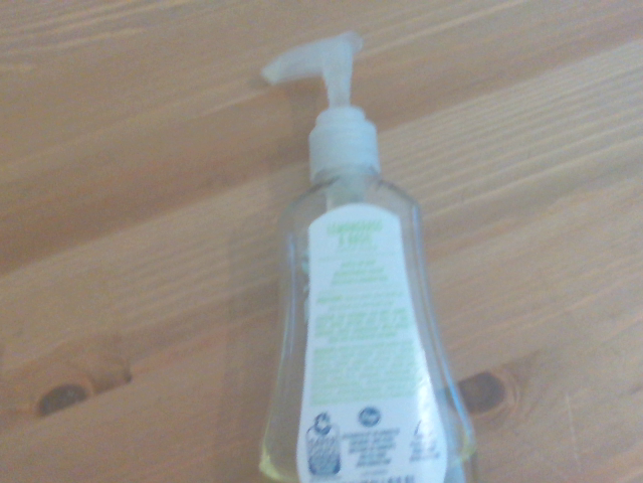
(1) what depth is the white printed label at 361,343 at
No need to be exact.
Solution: 7 inches.
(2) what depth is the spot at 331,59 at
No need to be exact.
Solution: 11 inches.
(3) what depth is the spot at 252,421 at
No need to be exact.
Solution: 9 inches.
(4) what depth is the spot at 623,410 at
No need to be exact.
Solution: 9 inches.
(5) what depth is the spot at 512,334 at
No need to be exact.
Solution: 10 inches.
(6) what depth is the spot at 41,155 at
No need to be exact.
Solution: 10 inches.
